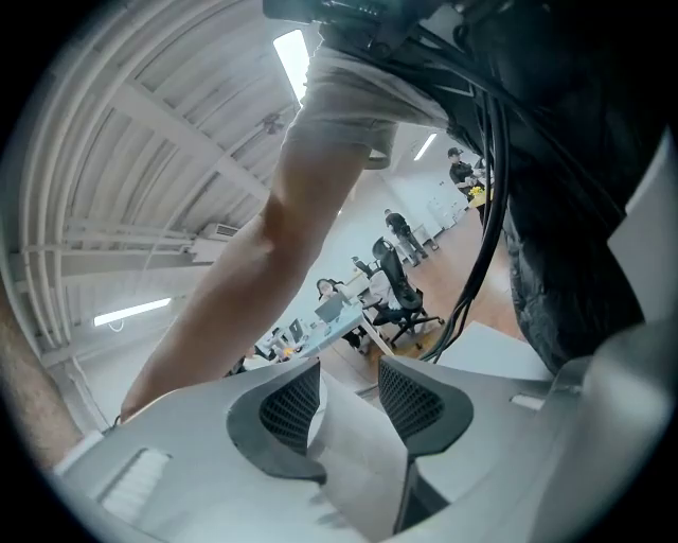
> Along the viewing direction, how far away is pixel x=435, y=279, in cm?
250.7cm
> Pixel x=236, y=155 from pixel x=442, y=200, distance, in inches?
202.9in
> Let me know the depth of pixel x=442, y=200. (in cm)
417.9cm
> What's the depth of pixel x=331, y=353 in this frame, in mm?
2805mm
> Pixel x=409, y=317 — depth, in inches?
66.1in
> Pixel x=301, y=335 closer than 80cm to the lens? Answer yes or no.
no
